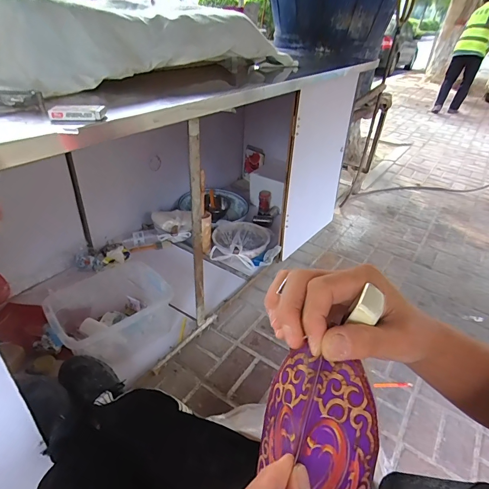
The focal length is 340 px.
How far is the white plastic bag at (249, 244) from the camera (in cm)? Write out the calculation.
Edge pixels: (212, 232), (274, 259)
Actual size: about 29.2 cm
Apparent size = sqrt((274 - 212)^2 + (259 - 232)^2) = 68 px
Depth = focal length * actual size / apparent size = 340 * 29.2 / 68 = 146.0 cm
